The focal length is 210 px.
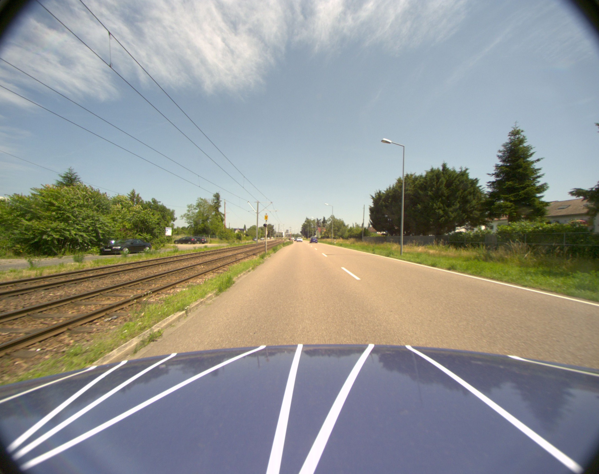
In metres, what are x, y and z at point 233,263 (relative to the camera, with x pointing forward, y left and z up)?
(12.42, 3.99, -1.43)

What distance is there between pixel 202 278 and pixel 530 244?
75.1 ft

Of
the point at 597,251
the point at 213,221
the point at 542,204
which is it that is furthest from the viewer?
the point at 213,221

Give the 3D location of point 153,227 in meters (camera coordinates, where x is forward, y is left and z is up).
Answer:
(25.44, 17.77, 1.46)

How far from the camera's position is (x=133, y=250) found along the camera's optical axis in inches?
721

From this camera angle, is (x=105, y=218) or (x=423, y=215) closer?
(x=105, y=218)

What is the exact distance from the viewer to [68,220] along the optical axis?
15115mm

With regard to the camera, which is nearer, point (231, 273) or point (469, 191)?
point (231, 273)

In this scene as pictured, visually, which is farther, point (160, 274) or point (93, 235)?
point (93, 235)

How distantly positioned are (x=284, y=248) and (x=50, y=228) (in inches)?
808

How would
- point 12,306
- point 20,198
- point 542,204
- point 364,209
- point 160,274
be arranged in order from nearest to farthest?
point 12,306, point 160,274, point 20,198, point 542,204, point 364,209

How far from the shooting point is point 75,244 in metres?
16.0

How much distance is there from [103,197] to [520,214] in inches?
1525

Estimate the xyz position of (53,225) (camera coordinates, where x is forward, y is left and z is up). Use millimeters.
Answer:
(14492, 17028, 977)

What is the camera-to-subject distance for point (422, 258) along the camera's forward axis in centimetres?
1445

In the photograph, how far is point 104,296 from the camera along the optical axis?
229 inches

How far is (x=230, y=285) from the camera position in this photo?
22.3ft

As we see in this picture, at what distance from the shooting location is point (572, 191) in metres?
11.6

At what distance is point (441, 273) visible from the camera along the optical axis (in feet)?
30.5

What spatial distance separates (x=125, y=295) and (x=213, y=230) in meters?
67.4

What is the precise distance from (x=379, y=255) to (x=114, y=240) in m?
24.5

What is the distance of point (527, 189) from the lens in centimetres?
1960

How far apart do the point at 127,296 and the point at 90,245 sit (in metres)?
17.4
